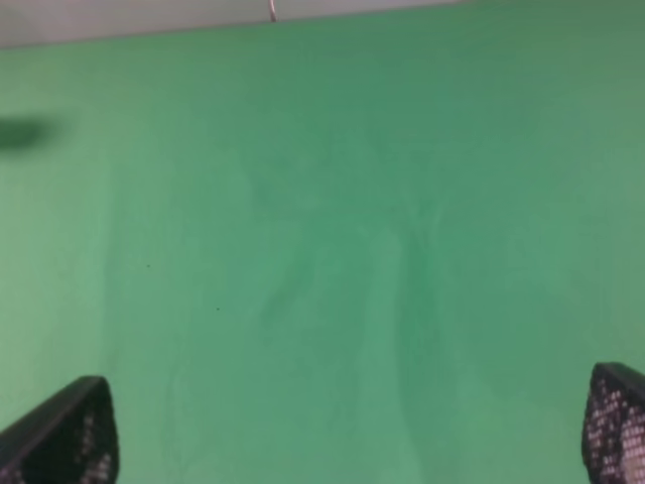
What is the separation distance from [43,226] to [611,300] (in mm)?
433

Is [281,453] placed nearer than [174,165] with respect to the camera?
Yes

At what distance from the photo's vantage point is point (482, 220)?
0.46 metres

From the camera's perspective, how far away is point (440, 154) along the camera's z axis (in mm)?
510

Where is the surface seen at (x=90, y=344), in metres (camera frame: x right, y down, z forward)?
(-0.159, 0.068, 0.424)

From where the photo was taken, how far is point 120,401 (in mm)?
394

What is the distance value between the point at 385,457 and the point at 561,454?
0.322 feet

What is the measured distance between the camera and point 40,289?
1.510 feet

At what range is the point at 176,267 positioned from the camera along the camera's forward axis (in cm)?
46.0

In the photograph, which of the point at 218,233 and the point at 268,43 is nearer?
the point at 218,233

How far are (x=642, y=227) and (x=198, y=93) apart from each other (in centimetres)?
41.1

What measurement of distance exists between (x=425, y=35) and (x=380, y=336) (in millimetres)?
358

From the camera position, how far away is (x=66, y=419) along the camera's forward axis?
92 millimetres

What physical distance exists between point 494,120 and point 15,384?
1.394 ft

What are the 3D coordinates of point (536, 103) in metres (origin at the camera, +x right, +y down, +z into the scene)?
(0.190, -0.125, 0.538)

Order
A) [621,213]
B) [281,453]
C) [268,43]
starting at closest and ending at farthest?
[281,453], [621,213], [268,43]

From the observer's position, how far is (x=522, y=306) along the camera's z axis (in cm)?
40.7

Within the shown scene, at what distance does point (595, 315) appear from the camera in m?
0.40

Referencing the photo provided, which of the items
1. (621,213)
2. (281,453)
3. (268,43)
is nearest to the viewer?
(281,453)

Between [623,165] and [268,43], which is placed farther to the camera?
[268,43]

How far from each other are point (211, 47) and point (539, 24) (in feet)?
1.11

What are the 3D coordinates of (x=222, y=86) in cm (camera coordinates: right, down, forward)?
(-9.7, -15.8, 60.5)

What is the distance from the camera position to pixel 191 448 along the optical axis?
36.8 cm
